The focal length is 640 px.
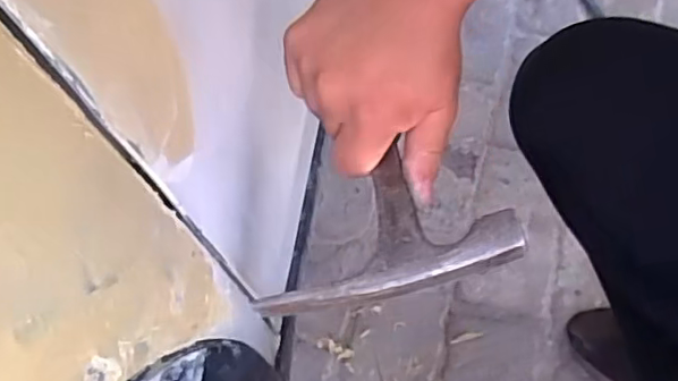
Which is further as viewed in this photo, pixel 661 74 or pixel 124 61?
pixel 661 74

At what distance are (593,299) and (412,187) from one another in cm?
52.9

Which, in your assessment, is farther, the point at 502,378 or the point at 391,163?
the point at 502,378

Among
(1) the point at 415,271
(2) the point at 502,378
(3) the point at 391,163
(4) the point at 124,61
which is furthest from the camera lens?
(2) the point at 502,378

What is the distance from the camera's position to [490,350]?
791 mm

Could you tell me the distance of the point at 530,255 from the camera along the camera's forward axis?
0.842 m

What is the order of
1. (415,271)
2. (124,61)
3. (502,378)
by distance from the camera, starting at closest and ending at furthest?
(124,61), (415,271), (502,378)

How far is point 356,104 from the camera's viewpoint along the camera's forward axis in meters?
0.359

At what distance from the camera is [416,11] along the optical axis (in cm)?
36.5

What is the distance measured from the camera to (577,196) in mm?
466

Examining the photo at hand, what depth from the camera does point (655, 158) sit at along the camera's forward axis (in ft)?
1.477

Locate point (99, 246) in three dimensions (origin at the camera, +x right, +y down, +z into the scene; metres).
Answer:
(-0.079, 0.018, 0.234)

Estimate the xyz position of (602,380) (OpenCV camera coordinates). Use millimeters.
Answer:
(319, 228, 743)

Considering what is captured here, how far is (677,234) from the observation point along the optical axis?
17.44 inches

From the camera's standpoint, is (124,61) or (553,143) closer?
(124,61)

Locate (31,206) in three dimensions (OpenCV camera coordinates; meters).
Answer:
(-0.087, 0.004, 0.203)

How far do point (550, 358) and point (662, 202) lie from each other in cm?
38.3

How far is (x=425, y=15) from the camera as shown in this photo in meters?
0.364

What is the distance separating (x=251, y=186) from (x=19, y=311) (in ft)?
0.934

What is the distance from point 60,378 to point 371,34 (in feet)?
0.763

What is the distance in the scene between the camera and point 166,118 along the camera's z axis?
0.301m

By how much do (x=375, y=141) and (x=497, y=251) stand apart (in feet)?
0.311

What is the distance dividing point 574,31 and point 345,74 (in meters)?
0.207
